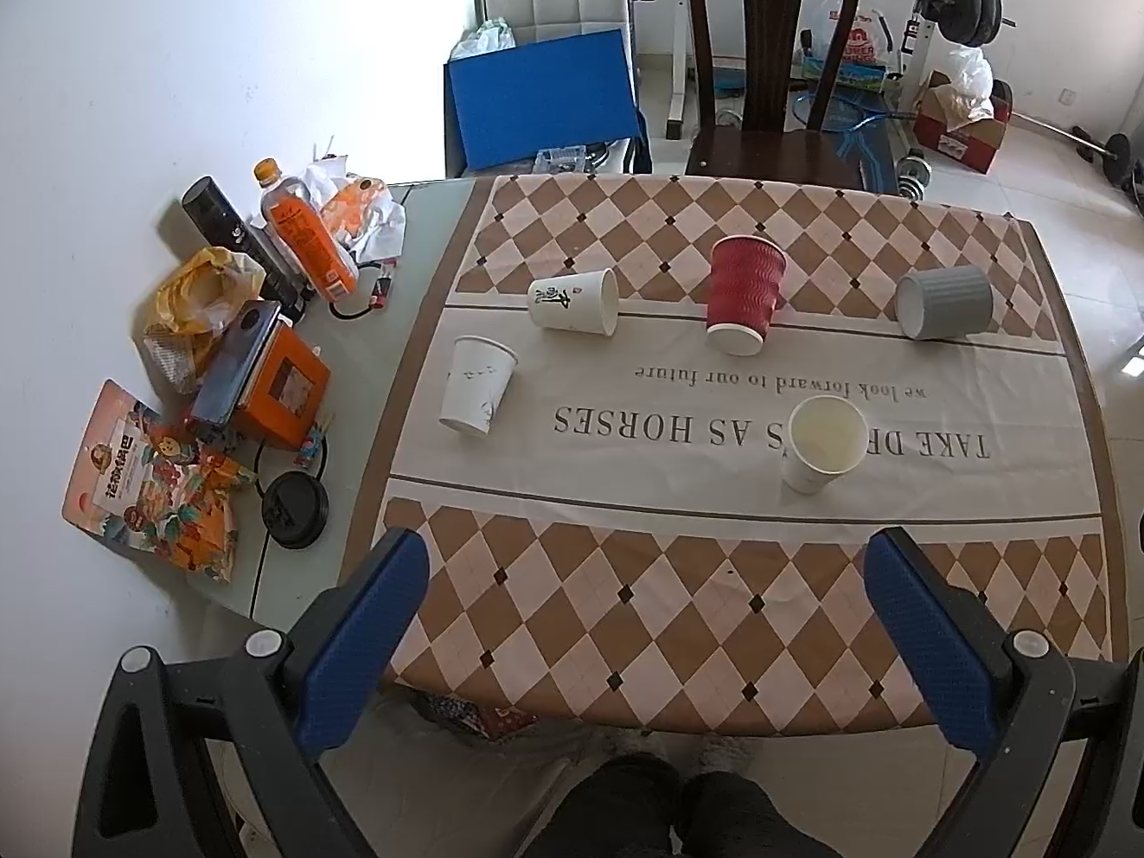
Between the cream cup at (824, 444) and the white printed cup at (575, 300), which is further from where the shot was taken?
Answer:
The white printed cup
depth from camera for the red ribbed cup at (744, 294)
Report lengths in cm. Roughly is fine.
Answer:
54 centimetres
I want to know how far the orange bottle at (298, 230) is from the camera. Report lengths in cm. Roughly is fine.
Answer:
53 centimetres
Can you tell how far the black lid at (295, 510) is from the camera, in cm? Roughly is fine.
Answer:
48 centimetres
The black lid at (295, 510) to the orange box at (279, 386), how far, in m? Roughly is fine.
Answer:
0.14 metres
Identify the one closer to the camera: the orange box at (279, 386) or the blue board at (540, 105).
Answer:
The orange box
